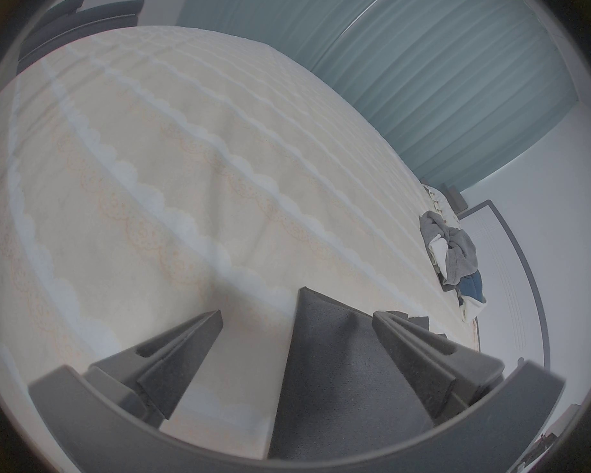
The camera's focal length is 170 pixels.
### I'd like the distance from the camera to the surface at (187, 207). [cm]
about 9.6 cm

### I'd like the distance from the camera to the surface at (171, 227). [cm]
about 8.5 cm

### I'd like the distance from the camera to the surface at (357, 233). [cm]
about 19.3 cm

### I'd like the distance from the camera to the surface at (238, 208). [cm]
about 11.7 cm

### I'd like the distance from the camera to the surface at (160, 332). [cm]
about 6.2 cm

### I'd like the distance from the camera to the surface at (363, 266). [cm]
about 17.3 cm

